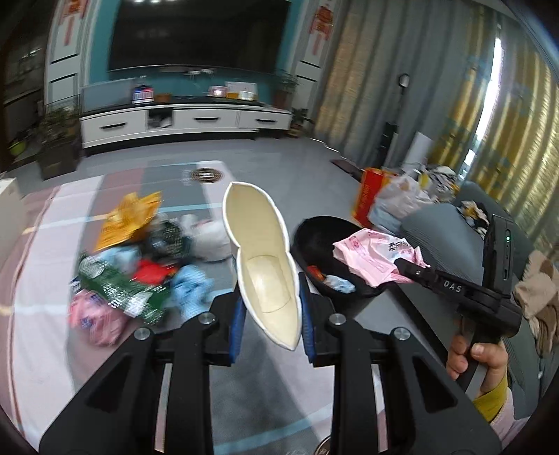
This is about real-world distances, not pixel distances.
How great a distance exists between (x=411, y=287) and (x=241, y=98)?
6.872ft

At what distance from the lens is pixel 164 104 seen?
4.582ft

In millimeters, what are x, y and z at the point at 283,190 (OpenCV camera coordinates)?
(88, -229, 1409)

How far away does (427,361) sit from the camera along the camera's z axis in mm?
49

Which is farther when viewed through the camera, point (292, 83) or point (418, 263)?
point (292, 83)

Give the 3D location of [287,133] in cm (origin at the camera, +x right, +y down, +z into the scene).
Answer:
(19.6, -109.3, 240.2)

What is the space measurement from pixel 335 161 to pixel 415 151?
0.861m

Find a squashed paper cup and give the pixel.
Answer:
(262, 252)

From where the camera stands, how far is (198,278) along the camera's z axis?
0.261 m

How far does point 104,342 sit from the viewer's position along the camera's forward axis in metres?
0.173

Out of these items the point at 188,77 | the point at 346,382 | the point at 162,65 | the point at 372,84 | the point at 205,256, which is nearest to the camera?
the point at 346,382

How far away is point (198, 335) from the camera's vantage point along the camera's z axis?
0.071 metres

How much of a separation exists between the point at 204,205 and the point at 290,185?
1104 millimetres

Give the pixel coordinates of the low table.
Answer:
[45,280]

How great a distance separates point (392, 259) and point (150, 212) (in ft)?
1.103

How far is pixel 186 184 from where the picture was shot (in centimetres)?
47.9

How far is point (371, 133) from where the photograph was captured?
1927mm

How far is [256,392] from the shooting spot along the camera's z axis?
193 mm

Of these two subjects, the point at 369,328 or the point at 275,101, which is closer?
the point at 369,328
